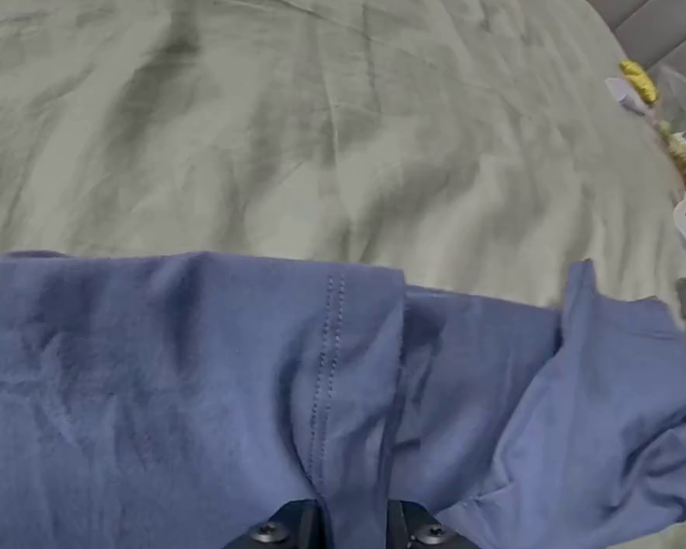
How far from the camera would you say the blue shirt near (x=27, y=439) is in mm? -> 93
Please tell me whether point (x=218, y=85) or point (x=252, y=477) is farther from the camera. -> point (x=218, y=85)
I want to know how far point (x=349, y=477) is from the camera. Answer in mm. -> 119
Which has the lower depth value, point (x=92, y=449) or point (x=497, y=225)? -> point (x=92, y=449)
